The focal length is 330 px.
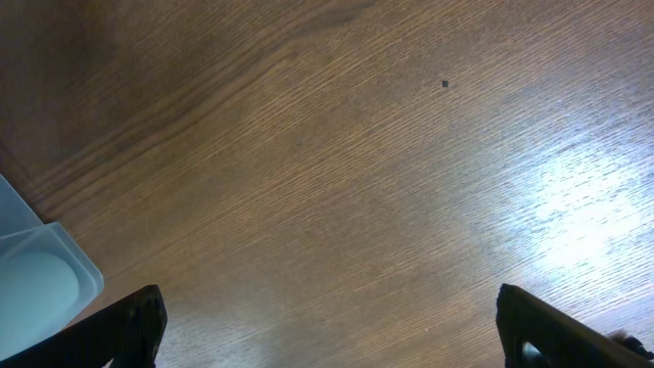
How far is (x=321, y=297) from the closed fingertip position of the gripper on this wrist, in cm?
19.4

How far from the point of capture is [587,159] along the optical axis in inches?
9.10

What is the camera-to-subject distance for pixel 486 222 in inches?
9.82

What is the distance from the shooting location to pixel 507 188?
9.51 inches

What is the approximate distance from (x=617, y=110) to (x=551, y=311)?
0.723 ft

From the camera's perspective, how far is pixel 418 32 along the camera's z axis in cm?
22.1

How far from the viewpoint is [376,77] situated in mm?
231

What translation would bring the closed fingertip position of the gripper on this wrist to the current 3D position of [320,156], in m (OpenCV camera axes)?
(-0.003, -0.054, 0.154)

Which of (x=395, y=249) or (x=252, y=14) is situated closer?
(x=252, y=14)

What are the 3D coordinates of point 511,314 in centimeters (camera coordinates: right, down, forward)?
(4.9, 3.4, 8.5)

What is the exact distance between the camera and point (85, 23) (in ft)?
0.793

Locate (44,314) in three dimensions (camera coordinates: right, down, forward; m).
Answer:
(-0.206, 0.097, 0.242)

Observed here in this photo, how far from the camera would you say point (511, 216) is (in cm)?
24.7

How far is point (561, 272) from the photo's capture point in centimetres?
25.4

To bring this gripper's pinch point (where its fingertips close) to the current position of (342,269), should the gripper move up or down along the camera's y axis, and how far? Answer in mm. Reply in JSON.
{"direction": "down", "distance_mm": 35}

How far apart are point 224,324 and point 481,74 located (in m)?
0.289

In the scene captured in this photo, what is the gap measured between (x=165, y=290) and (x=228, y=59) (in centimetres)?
20.5

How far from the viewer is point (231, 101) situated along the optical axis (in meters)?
0.245

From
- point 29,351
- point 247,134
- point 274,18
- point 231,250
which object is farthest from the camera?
point 231,250

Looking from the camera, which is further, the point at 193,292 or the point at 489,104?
the point at 193,292

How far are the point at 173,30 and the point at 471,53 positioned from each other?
21.0 cm

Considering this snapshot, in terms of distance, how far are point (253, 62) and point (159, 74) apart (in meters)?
0.073

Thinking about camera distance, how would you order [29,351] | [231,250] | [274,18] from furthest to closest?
1. [231,250]
2. [274,18]
3. [29,351]

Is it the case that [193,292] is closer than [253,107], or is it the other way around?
[253,107]

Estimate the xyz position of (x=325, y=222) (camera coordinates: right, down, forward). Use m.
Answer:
(0.001, 0.031, 0.262)

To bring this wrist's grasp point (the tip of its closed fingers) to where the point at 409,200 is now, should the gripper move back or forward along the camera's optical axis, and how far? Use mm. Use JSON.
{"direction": "forward", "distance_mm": 156}

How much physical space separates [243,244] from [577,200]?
256 millimetres
